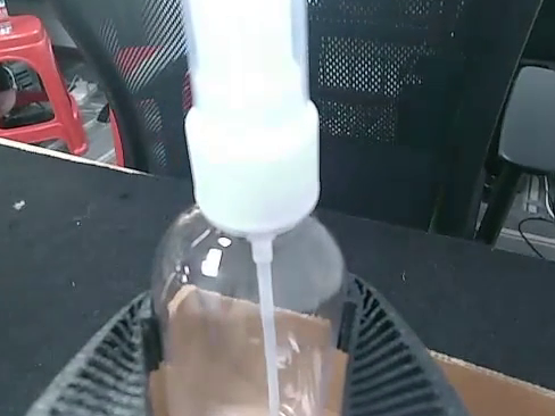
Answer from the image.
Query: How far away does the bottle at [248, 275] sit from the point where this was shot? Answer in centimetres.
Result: 10.5 centimetres
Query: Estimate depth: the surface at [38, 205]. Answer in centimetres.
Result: 35.7 centimetres
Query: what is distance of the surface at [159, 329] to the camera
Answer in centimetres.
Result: 11.5 centimetres
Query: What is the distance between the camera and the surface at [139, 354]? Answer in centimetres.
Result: 10.4 centimetres
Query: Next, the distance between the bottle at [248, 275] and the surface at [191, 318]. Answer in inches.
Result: 0.6 inches
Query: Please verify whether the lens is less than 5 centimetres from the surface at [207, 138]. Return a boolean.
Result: false
